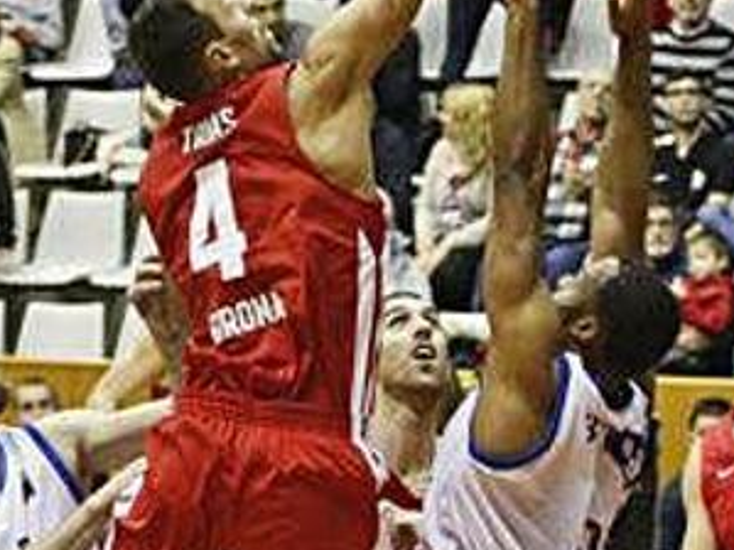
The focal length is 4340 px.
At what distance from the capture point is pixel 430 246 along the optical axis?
16.8 m

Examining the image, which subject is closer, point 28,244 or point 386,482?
point 386,482

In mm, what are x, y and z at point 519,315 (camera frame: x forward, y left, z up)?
(7460, -261, -70)

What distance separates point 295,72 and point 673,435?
329 inches

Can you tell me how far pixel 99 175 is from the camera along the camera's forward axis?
1894cm

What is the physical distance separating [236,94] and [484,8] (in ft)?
36.0

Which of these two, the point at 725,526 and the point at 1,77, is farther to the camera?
the point at 1,77

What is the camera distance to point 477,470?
7548 millimetres

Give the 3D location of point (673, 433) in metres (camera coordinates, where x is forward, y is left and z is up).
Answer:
(15.55, -1.10, -0.57)

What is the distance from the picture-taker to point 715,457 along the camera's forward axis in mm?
8631

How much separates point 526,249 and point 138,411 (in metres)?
1.40

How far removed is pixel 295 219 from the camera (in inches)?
285

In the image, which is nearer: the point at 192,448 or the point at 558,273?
the point at 192,448

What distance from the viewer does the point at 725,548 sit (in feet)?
28.1

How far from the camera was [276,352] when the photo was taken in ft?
23.7

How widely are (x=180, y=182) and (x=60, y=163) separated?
39.1ft

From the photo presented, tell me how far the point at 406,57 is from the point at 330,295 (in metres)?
10.4

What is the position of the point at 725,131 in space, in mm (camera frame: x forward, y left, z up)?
(16801, -1388, 556)

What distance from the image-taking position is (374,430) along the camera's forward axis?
8.41m

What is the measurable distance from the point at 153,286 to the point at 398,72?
957 cm

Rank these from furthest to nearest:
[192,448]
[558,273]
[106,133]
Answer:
[106,133] > [558,273] > [192,448]

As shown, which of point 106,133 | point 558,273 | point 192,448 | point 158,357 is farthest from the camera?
point 106,133

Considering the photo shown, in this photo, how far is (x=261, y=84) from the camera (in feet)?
24.1
